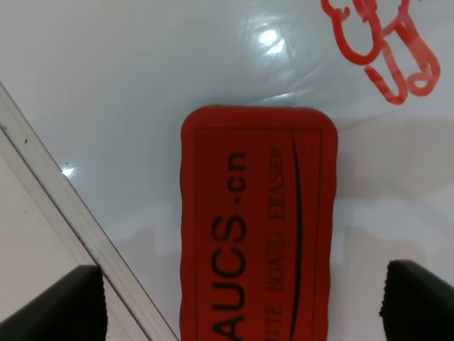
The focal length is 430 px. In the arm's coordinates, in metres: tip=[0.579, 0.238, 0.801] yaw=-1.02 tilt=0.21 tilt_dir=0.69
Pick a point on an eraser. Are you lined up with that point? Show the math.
Eraser: pixel (258, 221)
Spot straight below the gripper: (242, 234)
Gap right in the picture ≈ 0.006 m
Gap up in the picture ≈ 0.004 m
Picture right, in the arm's axes = (cos(yaw), sin(yaw)) = (cos(-1.02), sin(-1.02)) = (0.523, -0.852)
Picture up, in the arm's axes = (-sin(yaw), cos(yaw)) = (0.852, 0.523)
Move = gap right · picture right + gap up · picture up = 0.006 · (0.523, -0.852) + 0.004 · (0.852, 0.523) = (0.007, -0.003) m
New position = tip + move = (0.579, 0.238) + (0.007, -0.003) = (0.586, 0.235) m
Length of the move = √(0.007² + (-0.003)²) = 0.008 m
Lined up (within 0.02 m)? 0.008 < 0.02, so yes
